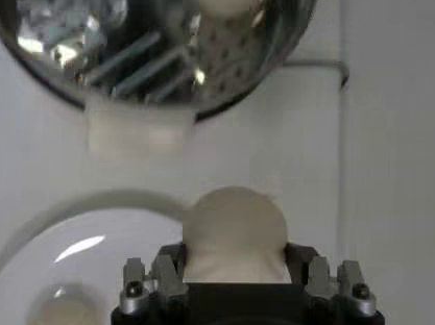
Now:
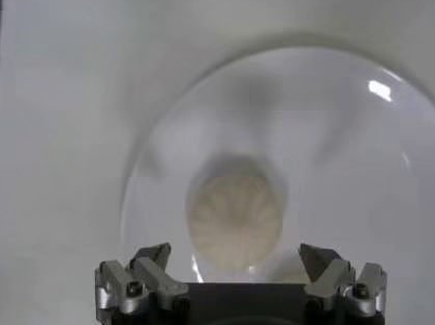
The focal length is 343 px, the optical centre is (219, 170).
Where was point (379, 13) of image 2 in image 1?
[163, 197]
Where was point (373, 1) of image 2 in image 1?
[160, 190]
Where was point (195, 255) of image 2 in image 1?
out of view
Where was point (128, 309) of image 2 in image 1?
on the gripper
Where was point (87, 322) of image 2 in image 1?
out of view
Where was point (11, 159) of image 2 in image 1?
out of view
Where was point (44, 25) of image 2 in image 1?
out of view
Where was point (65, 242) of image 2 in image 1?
out of view
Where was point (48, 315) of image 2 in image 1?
out of view
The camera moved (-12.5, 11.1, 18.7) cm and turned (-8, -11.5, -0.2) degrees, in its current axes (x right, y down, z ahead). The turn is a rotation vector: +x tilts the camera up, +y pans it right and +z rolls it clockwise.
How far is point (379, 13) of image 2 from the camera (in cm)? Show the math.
Same point in image 1: (163, 197)
Lens distortion: small
Corrected for the turn = (163, 197) rotated by (8, 11.5, 0.2) degrees = (232, 149)
Parallax in x = 232 - 379 = -147 px
Pixels from centre = 232 - 219 = 13 px
Depth = (focal length × move right - pixels from centre × move ahead) / parallax = (343 × (-12.5) - 13 × 18.7) / (-147) = (-4287.5 - 243.1) / (-147) = -4530.6 / (-147) = 30.8 cm
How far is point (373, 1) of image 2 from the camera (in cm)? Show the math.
Same point in image 1: (160, 190)
Lens distortion: small
Corrected for the turn = (160, 190) rotated by (8, 11.5, 0.2) degrees = (230, 142)
Parallax in x = 230 - 373 = -143 px
Pixels from centre = 230 - 219 = 11 px
Depth = (focal length × move right - pixels from centre × move ahead) / parallax = (343 × (-12.5) - 11 × 18.7) / (-143) = (-4287.5 - 205.7) / (-143) = -4493.2 / (-143) = 31.4 cm
